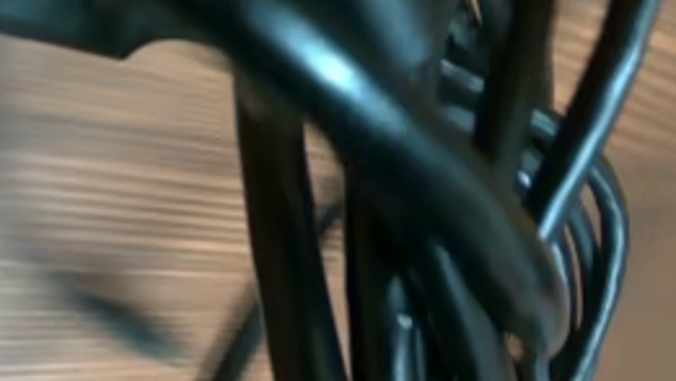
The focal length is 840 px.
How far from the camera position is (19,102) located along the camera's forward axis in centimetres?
20.9

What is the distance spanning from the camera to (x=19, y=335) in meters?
0.230

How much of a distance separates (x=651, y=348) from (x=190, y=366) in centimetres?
26.9

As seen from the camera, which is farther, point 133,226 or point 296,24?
point 133,226

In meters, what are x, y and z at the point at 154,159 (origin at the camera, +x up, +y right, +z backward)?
(0.008, -0.049, -0.234)

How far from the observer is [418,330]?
7.2 cm

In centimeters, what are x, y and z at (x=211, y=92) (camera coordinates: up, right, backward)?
(2.7, -3.4, -23.7)

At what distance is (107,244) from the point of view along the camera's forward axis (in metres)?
0.235

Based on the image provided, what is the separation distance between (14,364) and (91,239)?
0.039m

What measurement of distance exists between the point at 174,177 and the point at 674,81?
0.232 meters

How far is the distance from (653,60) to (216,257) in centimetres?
20.5

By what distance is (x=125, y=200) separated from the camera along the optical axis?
0.233 m

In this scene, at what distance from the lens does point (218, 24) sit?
0.055 metres

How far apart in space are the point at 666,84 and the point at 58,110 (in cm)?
25.6

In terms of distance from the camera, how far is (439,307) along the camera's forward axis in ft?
0.231

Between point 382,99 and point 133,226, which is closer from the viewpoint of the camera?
point 382,99

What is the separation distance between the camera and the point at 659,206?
1.271ft

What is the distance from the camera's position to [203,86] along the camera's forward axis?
9.25 inches

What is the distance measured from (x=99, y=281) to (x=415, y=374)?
0.181 meters

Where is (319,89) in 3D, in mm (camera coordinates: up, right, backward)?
(7, -1, -57)
